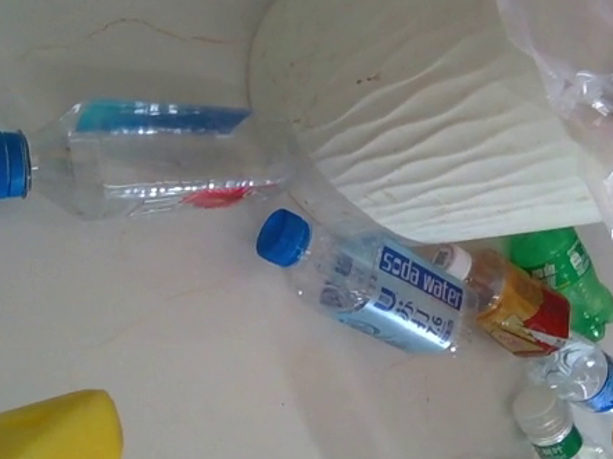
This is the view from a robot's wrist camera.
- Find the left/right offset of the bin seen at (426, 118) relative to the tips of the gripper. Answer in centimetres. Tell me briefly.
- From here, 2.9 cm to the right.
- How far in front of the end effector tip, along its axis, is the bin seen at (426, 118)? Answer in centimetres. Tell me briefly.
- 18.0 cm forward.
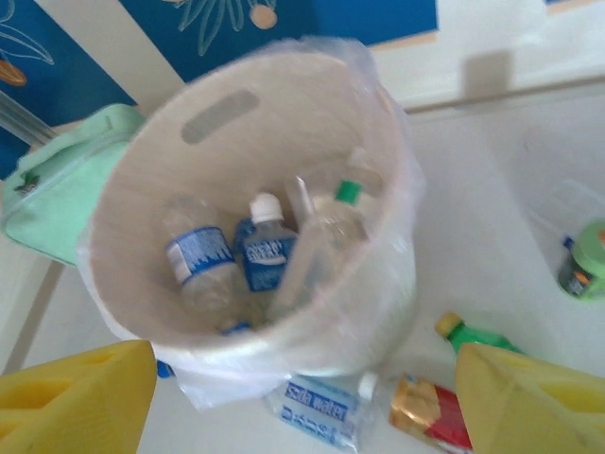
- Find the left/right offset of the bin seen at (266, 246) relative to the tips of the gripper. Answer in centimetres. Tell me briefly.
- From here, 3.6 cm to the left.
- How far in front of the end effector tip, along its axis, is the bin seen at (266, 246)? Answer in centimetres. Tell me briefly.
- 23.7 cm forward.
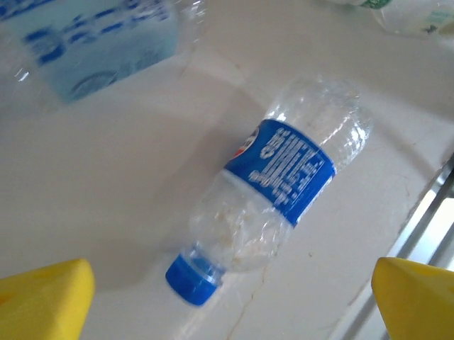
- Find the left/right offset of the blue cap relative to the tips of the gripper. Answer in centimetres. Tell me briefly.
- From here, 2.1 cm to the left.
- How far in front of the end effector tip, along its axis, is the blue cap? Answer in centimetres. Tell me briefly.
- 4.2 cm forward.
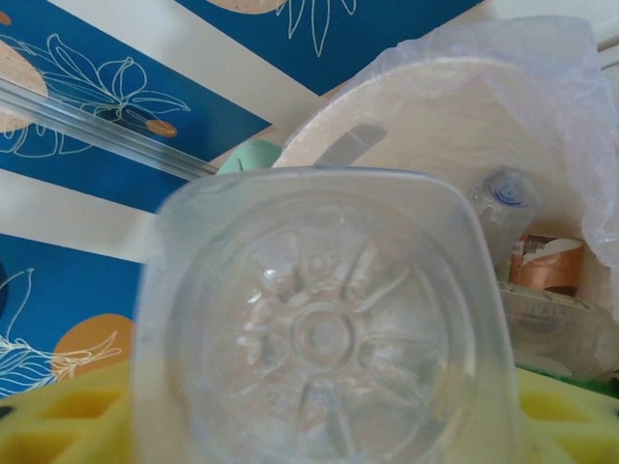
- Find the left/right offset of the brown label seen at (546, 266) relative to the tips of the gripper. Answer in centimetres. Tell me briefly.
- From here, 21.3 cm to the right.
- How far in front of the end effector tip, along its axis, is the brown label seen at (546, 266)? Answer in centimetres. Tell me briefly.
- 22.4 cm forward.
